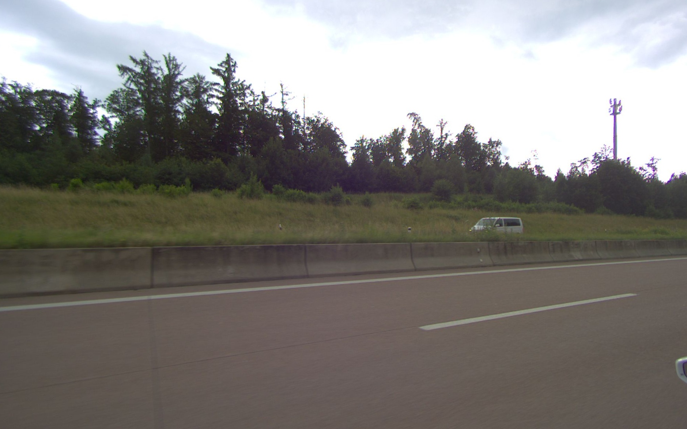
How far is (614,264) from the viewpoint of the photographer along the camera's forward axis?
1255 centimetres

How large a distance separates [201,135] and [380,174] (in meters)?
40.5

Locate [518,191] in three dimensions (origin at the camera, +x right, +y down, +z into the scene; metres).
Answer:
(37.24, -4.77, 76.33)

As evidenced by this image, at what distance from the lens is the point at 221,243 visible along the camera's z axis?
832 centimetres

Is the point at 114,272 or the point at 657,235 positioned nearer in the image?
the point at 114,272

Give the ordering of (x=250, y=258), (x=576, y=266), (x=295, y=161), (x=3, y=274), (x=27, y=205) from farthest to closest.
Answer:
1. (x=295, y=161)
2. (x=27, y=205)
3. (x=576, y=266)
4. (x=250, y=258)
5. (x=3, y=274)

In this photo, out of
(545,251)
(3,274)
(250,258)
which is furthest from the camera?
(545,251)

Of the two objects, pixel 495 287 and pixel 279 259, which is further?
pixel 279 259

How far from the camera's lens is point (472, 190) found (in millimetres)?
68233

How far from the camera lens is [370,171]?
68.2 m

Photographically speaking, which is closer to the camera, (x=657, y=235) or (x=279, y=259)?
(x=279, y=259)

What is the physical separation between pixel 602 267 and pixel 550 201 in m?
65.6

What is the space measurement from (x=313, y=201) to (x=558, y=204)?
51.5 m

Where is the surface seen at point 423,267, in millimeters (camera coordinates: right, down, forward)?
(2448, 1551, 10946)

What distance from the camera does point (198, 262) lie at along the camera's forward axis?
8045 millimetres

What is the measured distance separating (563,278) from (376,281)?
5073mm

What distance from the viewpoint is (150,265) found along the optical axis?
7576 millimetres

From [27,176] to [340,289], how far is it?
184 feet

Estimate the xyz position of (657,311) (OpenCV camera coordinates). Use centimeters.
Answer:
(533, 159, 609)

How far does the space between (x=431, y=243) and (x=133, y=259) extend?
8.24 meters

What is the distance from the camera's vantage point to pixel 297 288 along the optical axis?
7.45 metres

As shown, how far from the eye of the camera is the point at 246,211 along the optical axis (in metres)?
34.7

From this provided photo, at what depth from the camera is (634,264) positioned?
41.8 feet
